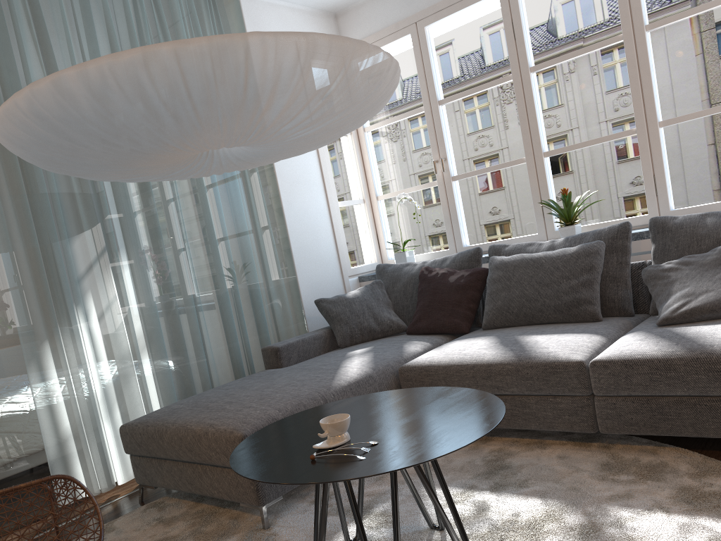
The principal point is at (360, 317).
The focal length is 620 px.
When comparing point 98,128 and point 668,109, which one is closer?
point 98,128

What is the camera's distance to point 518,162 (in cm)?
409

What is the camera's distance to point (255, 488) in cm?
243

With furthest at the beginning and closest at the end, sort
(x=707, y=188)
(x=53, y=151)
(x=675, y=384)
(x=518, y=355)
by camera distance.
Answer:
1. (x=707, y=188)
2. (x=518, y=355)
3. (x=675, y=384)
4. (x=53, y=151)

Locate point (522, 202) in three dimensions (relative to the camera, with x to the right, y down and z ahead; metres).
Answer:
(15.90, -11.30, 61.28)

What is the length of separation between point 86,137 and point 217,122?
15.6 inches

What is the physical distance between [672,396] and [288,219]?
2699 millimetres

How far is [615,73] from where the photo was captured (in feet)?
176

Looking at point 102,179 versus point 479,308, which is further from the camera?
point 479,308

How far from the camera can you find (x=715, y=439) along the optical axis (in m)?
2.47

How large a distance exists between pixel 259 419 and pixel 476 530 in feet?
3.13

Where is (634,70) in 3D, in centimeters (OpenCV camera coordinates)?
(155, -140, 353)

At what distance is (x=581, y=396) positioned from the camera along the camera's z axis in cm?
253

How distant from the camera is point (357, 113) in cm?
226

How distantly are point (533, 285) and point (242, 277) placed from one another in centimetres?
176

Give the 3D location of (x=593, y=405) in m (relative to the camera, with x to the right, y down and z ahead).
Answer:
(0.94, 0.36, 2.52)

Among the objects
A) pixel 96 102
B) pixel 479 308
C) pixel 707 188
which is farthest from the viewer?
pixel 707 188

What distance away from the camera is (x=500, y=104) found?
199ft

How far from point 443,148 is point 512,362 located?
2185 millimetres

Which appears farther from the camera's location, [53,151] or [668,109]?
[668,109]

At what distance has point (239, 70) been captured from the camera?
1.73 m

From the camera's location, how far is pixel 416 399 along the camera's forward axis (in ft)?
6.95

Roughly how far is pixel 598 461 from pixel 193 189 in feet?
8.62
